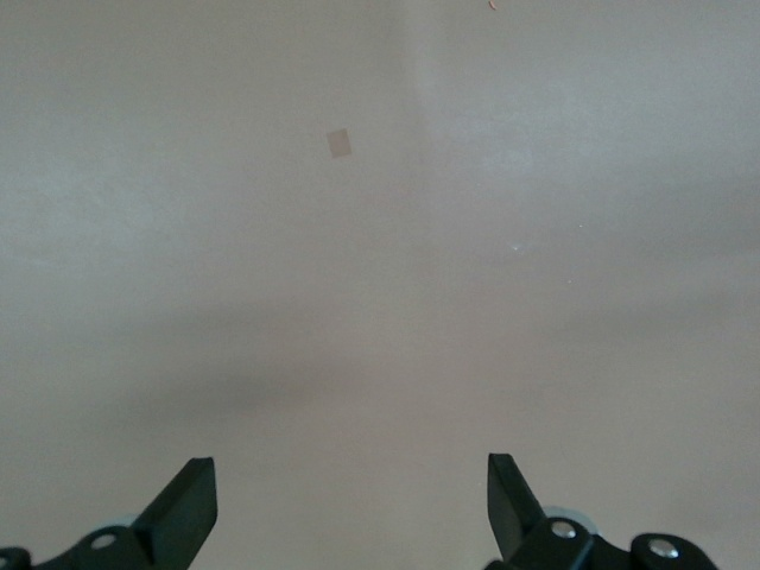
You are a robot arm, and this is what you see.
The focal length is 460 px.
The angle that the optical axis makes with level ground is 80°.
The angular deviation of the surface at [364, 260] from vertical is 90°.
